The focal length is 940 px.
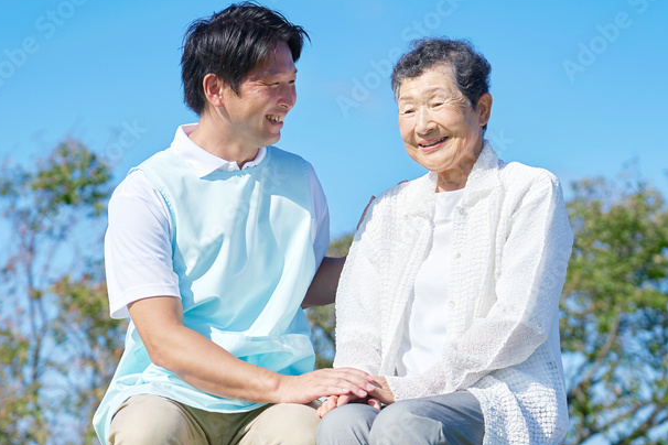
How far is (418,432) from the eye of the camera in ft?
7.44

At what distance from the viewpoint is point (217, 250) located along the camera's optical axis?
304 cm

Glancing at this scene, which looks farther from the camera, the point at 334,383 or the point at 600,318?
the point at 600,318

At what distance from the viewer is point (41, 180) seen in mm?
10414

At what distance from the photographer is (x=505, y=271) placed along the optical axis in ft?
8.91

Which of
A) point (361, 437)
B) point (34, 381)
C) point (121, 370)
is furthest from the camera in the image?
point (34, 381)

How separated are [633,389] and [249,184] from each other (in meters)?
7.93

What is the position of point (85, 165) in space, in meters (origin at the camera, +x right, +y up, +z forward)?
(-2.81, 0.64, 10.56)

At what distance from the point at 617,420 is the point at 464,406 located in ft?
26.4

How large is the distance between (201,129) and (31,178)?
7706mm

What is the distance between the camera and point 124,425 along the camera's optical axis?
2583mm

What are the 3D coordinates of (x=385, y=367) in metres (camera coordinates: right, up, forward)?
(0.16, -0.44, 2.86)

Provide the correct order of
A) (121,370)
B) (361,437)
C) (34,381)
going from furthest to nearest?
(34,381) > (121,370) > (361,437)

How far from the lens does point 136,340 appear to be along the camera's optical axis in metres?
3.00

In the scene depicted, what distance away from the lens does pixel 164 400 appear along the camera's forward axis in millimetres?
2691

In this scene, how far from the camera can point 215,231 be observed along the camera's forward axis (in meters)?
3.04

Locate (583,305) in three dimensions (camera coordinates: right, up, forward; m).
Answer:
(2.71, -0.90, 10.18)

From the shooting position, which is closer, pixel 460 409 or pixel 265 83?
pixel 460 409

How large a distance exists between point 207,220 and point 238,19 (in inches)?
28.3

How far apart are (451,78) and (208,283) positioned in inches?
40.0

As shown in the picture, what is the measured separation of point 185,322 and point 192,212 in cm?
37

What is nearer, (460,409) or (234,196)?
(460,409)

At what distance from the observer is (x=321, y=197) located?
3381mm
